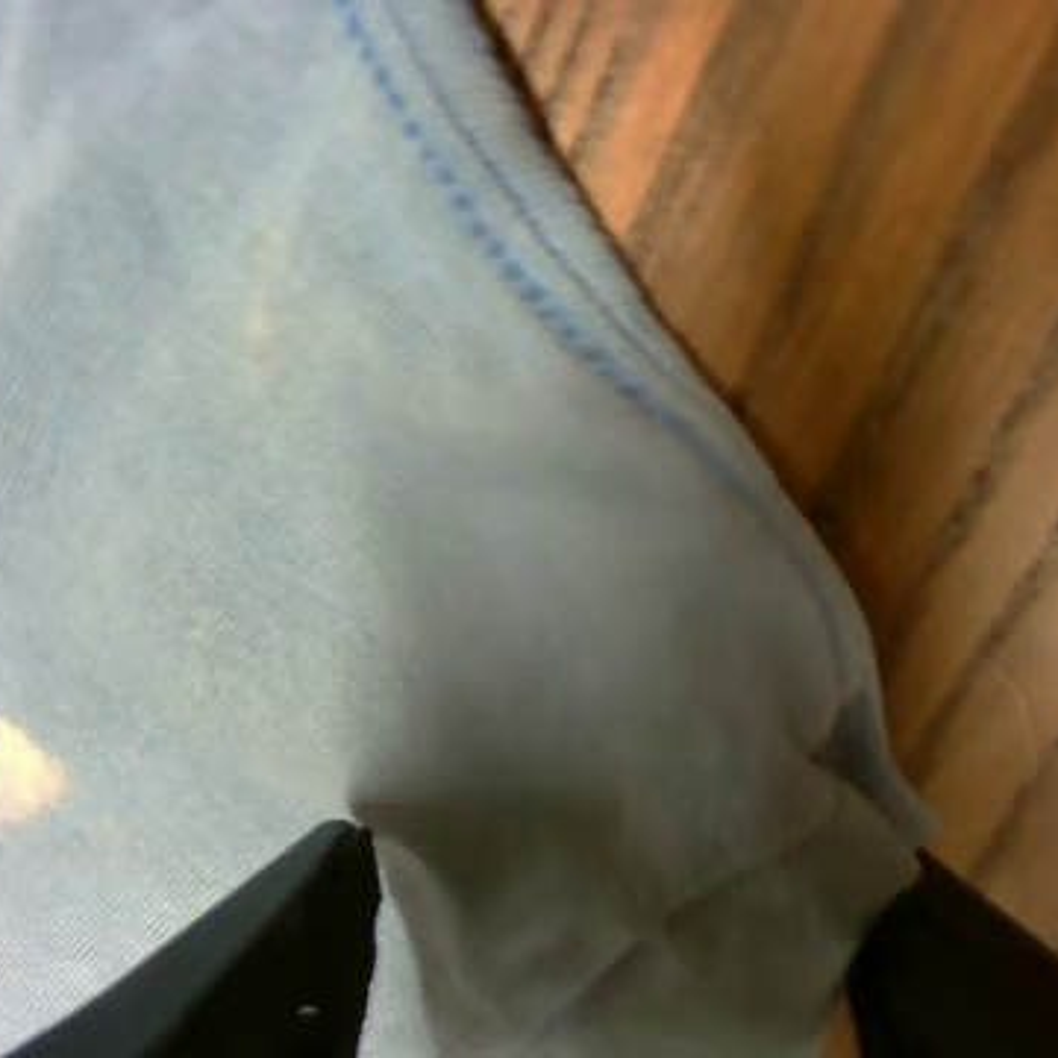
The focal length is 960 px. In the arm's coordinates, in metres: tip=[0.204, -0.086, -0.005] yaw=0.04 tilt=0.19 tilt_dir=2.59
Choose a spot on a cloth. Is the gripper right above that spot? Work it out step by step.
Cloth: pixel (239, 524)
Spot straight below the gripper: (609, 851)
Gap right in the image ≈ -0.039 m
Gap up in the image ≈ 0.033 m
Image right, in the arm's axes = (cos(yaw), sin(yaw)) = (cos(0.04), sin(0.04)) = (0.999, 0.040)
Image up, in the arm's axes = (-sin(yaw), cos(yaw)) = (-0.040, 0.999)
Move = gap right × image right + gap up × image up = -0.039 × (0.999, 0.040) + 0.033 × (-0.040, 0.999) = (-0.040, 0.031) m
Goal = tip + move = (0.204, -0.086) + (-0.040, 0.031) = (0.164, -0.055) m
Length of the move = √((-0.040)² + 0.031²) = 0.051 m
Lined up (within 0.02 m)? 0.051 ≥ 0.02, so no
